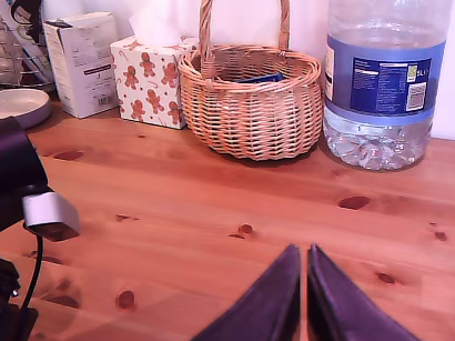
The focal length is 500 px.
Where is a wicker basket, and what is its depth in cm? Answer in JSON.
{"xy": [269, 119], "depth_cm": 65.5}
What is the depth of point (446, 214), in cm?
60.1
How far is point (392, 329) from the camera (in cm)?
8.9
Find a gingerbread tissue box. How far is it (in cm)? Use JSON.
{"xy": [145, 68], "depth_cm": 76.1}
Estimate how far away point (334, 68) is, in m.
0.65
